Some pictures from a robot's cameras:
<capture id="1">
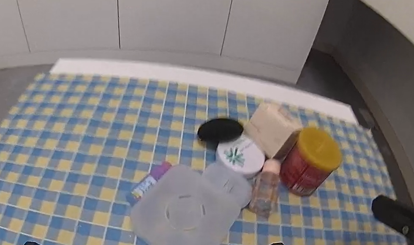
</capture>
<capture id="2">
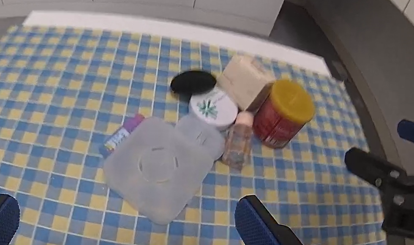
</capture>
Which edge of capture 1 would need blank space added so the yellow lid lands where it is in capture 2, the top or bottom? Bottom.
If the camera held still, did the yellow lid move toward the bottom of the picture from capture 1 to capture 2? No.
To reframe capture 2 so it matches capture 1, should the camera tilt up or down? Up.
